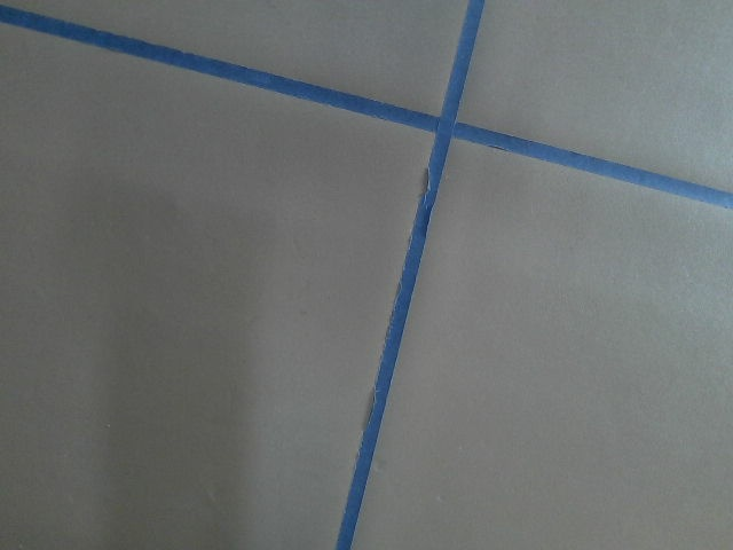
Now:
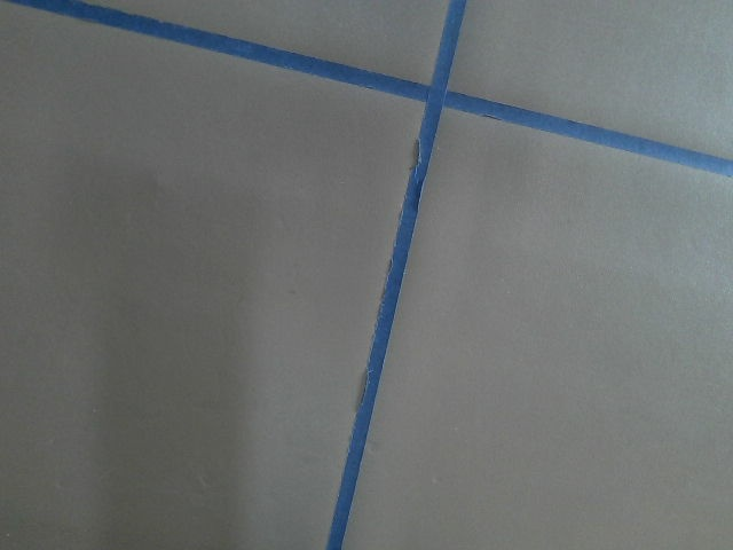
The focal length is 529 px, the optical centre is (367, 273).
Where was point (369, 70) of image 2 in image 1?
[381, 101]
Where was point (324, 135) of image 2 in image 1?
[337, 163]
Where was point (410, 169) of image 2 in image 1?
[419, 196]
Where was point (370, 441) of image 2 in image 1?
[376, 459]
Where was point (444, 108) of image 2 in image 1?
[454, 138]
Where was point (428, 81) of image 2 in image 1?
[438, 113]
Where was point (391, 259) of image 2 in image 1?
[399, 282]
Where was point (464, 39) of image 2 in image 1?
[473, 73]
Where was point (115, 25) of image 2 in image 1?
[139, 55]
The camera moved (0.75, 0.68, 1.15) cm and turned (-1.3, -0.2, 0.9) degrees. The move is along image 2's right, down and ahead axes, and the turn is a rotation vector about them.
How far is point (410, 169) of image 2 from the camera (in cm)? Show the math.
Same point in image 1: (419, 196)
Lens distortion: small
With the camera's turn undone = (419, 196) rotated by (1.3, 0.2, -0.9) degrees = (420, 183)
Shift in y = 183 − 169 = 14 px
Pixels from centre = 183 − 273 = -90 px
Depth = (focal length × move down − pixels from centre × move ahead) / shift = (529 × 0.68 − (-90) × 1.15) / 14 = (359.72 − (-103.5)) / 14 = 463.22 / 14 = 33.1 cm
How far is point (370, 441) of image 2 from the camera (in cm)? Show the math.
Same point in image 1: (376, 459)
Lens distortion: small
With the camera's turn undone = (376, 459) rotated by (1.3, 0.2, -0.9) degrees = (381, 445)
Shift in x = 381 − 370 = 11 px
Pixels from centre = 381 − 367 = 14 px
Depth = (focal length × move right − pixels from centre × move ahead) / shift = (529 × 0.75 − 14 × 1.15) / 11 = (396.75 − 16.1) / 11 = 380.65 / 11 = 34.6 cm
